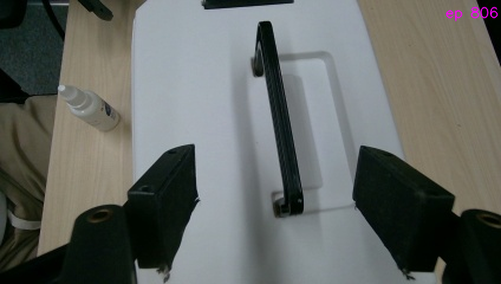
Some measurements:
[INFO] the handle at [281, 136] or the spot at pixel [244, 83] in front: the handle at [281, 136]
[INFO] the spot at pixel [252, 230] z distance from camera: 15 cm
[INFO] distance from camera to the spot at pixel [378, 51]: 36 cm
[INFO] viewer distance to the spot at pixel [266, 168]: 16 cm
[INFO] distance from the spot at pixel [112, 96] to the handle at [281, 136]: 27 cm
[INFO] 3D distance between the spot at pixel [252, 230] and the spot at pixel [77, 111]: 22 cm
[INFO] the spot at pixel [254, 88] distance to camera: 18 cm
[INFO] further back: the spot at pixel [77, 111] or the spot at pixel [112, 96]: the spot at pixel [112, 96]
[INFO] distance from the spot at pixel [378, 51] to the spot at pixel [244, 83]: 27 cm
